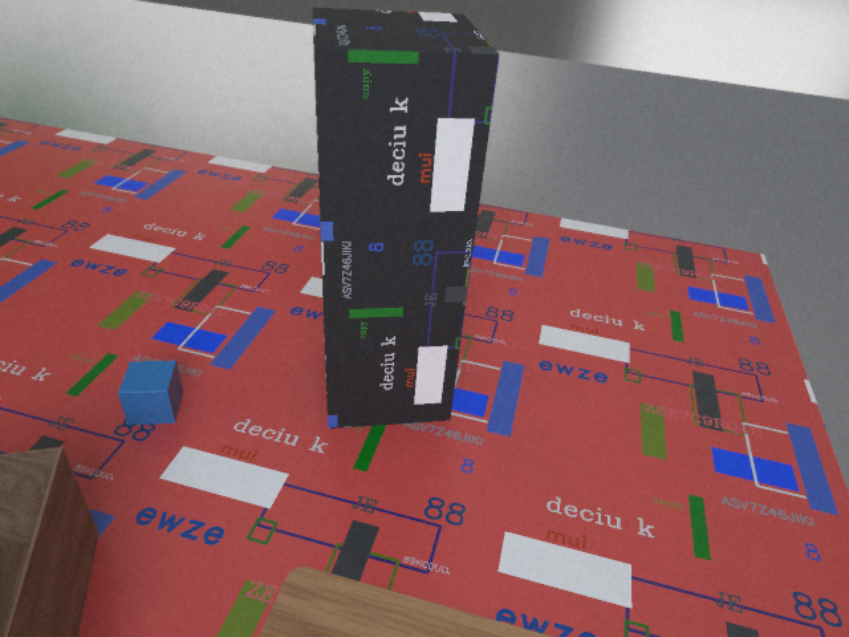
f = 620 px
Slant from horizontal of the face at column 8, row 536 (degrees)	90 degrees
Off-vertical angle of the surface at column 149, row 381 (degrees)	90 degrees
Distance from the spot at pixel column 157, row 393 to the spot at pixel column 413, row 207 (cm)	22 cm
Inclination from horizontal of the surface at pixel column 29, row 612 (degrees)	90 degrees
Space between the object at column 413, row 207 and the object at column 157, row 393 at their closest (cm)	10 cm
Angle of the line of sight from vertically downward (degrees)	53 degrees
